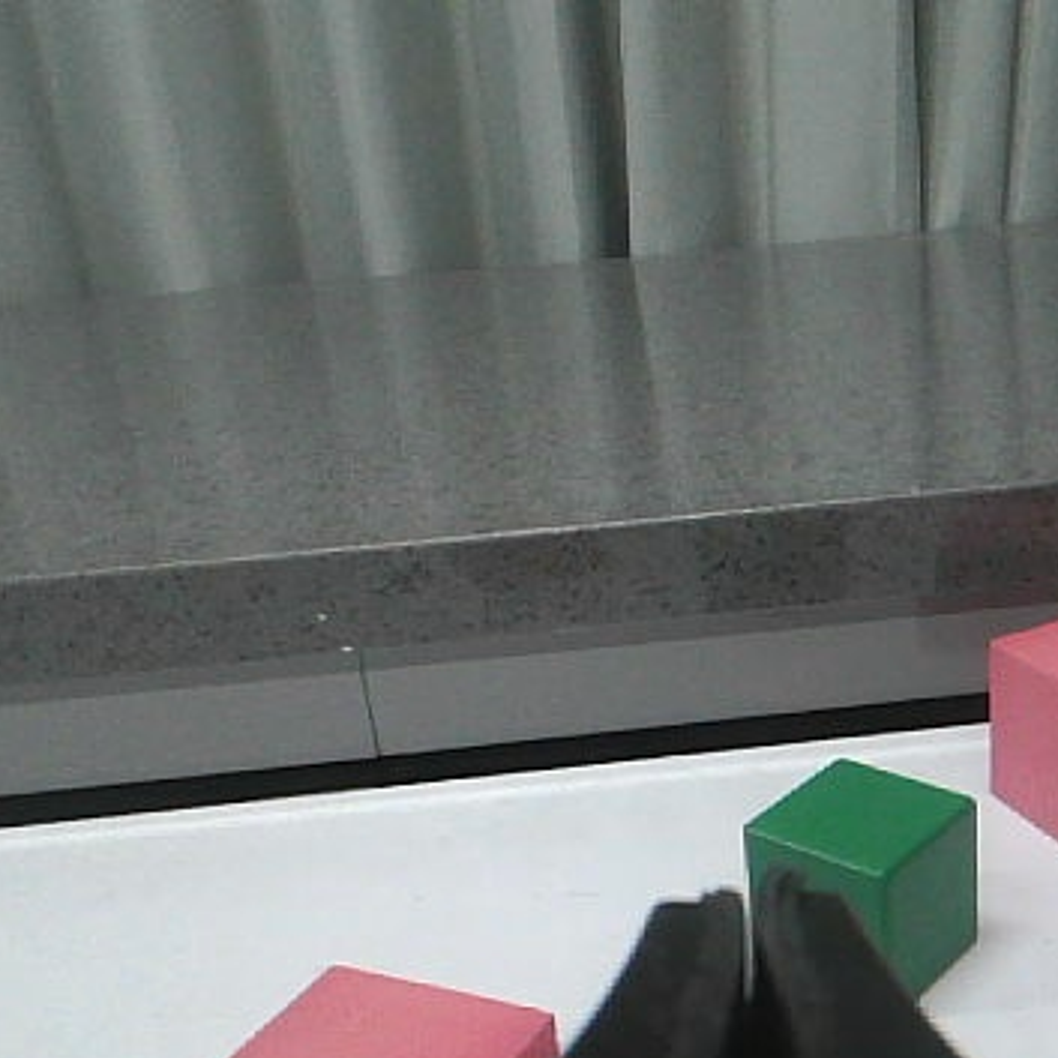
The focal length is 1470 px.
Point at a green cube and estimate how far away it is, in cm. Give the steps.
Position in the image: (873, 837)
Edges: (786, 797), (976, 917)
Apparent size = sqrt((976 - 786)^2 + (917 - 797)^2) = 225 px
Real size: about 6.6 cm
Distance from the camera = focal length * real size / apparent size = 1470 * 6.6 / 225 = 43.1 cm
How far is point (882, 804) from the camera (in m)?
0.422
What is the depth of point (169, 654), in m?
0.530
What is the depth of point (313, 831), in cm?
53.1
